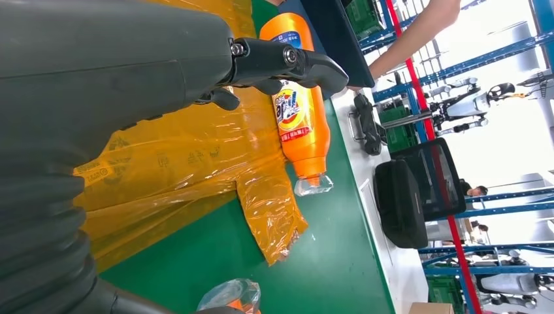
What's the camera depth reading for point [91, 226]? Approximately 206 millimetres
